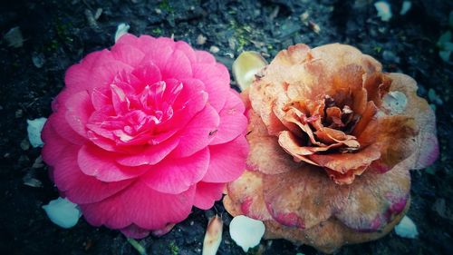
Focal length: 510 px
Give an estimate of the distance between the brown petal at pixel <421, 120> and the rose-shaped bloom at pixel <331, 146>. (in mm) roughly 55 millimetres
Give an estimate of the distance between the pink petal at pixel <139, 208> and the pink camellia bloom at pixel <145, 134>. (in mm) roughly 33 millimetres
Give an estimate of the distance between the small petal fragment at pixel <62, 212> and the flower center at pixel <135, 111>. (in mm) roughly 68 millimetres
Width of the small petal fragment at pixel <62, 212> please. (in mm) roughly 13 millimetres
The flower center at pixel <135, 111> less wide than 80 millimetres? yes
